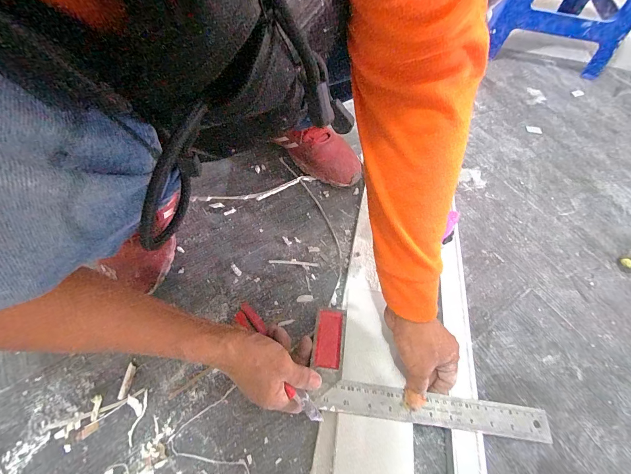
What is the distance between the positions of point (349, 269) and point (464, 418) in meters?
0.239

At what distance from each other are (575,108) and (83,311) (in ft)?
3.431

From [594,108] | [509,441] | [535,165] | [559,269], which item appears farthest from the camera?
[594,108]

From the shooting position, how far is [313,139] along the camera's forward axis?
53.3 centimetres

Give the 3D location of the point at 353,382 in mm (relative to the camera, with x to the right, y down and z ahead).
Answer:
(49, 184, 381)

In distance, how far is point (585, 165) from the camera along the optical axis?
0.643 m

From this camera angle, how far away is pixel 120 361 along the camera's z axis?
39.2 cm

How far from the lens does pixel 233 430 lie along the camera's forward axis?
365 millimetres

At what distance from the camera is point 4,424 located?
0.349m

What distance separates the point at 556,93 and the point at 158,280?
1.005 meters

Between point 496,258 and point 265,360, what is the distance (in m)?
0.420

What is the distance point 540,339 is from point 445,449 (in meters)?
0.219

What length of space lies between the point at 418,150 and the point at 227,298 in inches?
13.19

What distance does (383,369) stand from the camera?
39.1 centimetres

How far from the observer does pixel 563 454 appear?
375mm

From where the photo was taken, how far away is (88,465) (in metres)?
0.337

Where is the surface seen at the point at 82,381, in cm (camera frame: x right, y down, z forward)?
(-29.4, 18.2, 37.9)

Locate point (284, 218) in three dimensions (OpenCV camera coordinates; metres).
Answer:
(-0.054, -0.032, 0.527)

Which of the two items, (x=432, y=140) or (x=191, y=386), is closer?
(x=432, y=140)

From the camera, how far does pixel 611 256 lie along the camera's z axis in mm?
523

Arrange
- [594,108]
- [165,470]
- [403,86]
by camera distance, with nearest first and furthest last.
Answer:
[403,86] < [165,470] < [594,108]

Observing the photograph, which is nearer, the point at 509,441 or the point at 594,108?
the point at 509,441

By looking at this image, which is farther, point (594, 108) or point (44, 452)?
point (594, 108)
